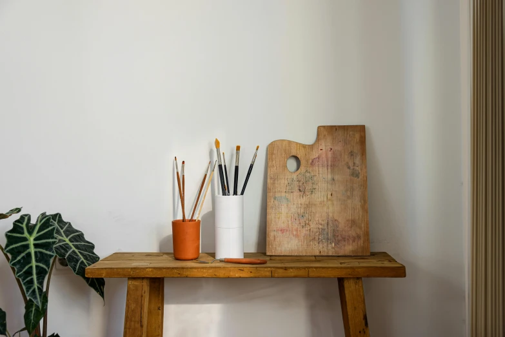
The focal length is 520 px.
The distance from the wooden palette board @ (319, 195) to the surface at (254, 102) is thirty-one centimetres.
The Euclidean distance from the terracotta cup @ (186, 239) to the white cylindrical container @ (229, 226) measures eleven centimetres.
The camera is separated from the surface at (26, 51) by one hundred forty-five centimetres.
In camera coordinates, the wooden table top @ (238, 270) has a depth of one hundred twenty-one centimetres.
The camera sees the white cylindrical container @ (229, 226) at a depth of one hundred twenty-nine centimetres.
